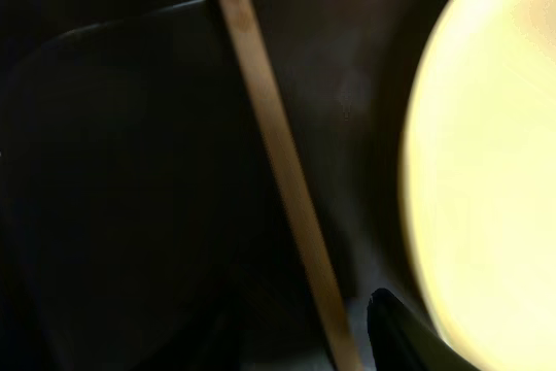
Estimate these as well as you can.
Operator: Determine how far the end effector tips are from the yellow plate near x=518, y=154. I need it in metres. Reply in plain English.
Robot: Roughly 0.091 metres.
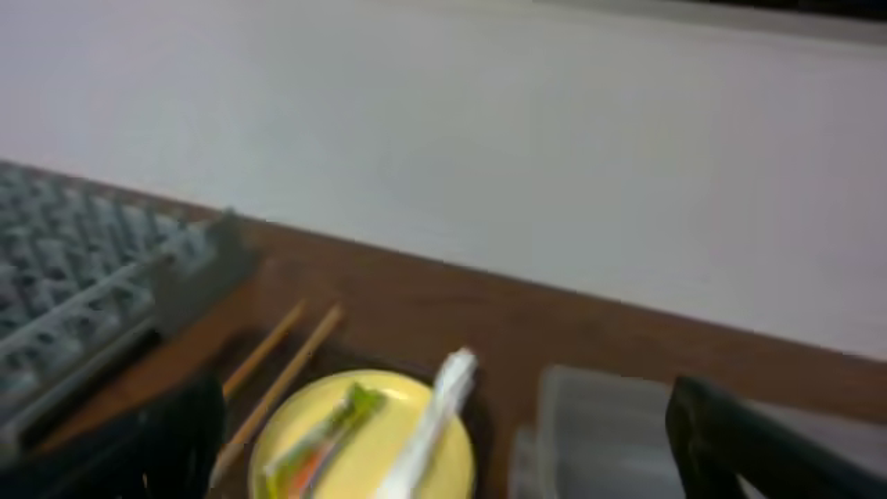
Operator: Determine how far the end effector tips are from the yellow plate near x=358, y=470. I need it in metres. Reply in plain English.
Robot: Roughly 0.343 metres.
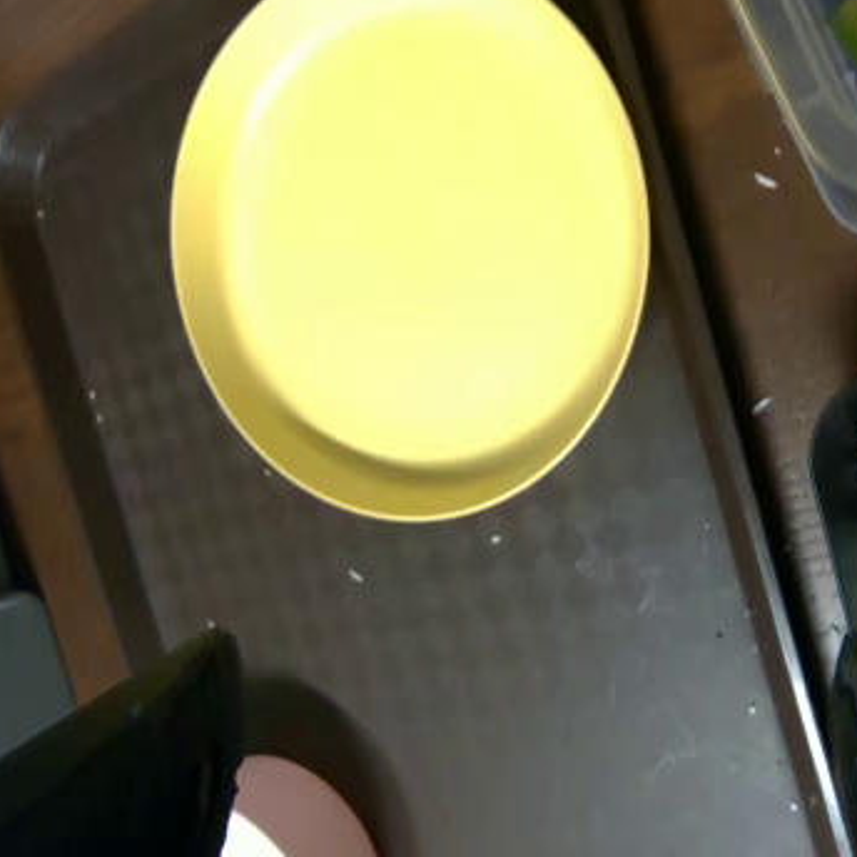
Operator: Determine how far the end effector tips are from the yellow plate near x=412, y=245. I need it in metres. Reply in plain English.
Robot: Roughly 0.209 metres.
